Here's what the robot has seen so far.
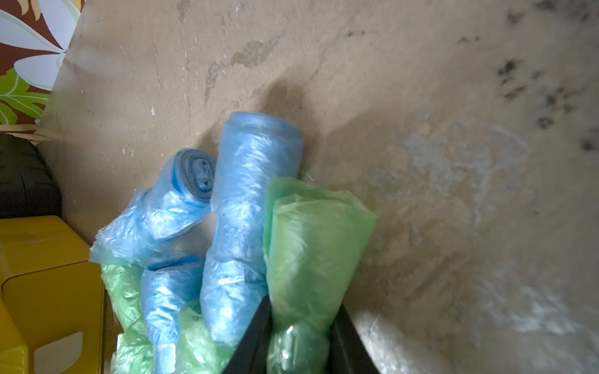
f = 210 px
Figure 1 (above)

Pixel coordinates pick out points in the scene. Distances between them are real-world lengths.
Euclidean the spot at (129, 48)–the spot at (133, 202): 17.6 cm.
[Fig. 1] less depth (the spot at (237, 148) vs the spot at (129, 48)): The spot at (237, 148).
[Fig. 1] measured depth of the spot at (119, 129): 23.5 cm.
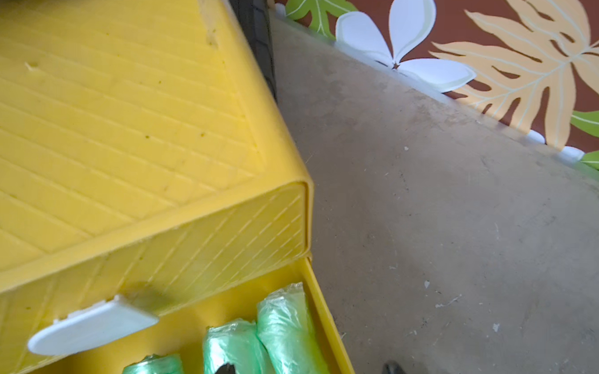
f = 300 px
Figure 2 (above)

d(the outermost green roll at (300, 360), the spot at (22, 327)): 13.1 cm.
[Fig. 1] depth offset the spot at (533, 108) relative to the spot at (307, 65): -4.3 cm.
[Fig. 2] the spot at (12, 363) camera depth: 12.6 cm.
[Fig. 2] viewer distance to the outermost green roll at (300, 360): 17.4 cm.
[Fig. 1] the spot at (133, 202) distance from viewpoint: 14.5 cm.
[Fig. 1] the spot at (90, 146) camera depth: 28.4 cm.
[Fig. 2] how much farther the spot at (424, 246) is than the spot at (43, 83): 18.8 cm.
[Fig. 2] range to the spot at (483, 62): 39.7 cm.
